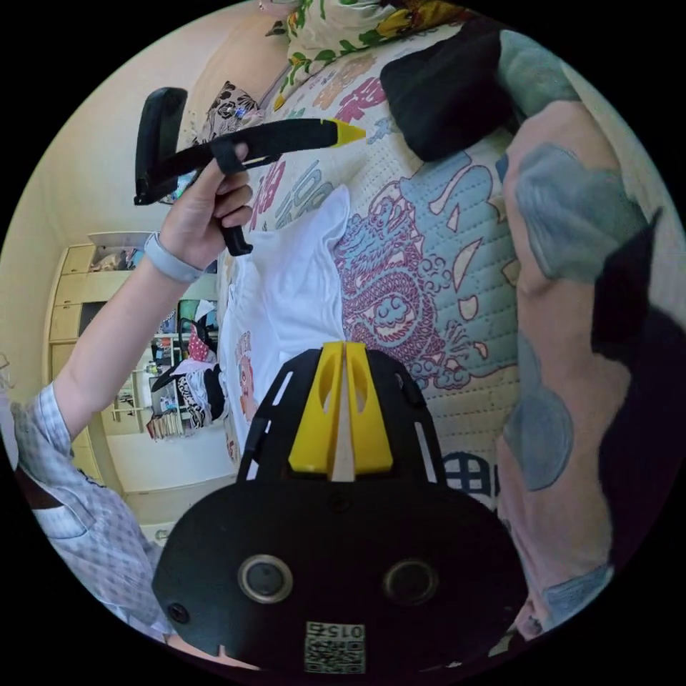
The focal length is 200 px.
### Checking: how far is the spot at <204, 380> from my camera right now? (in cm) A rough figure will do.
That's 67 cm.

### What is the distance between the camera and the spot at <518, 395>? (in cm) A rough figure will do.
Roughly 8 cm from the viewpoint.

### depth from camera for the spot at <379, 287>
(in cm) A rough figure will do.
About 14 cm.

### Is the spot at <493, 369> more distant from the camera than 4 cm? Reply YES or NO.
YES.

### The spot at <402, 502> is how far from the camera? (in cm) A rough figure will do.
The spot at <402, 502> sits about 4 cm away.

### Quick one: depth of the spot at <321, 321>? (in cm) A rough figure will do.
Depth: 19 cm.

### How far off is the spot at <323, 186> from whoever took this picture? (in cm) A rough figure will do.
I'd say 18 cm.

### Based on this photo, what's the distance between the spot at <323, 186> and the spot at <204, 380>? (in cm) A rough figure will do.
Around 78 cm, point to point.

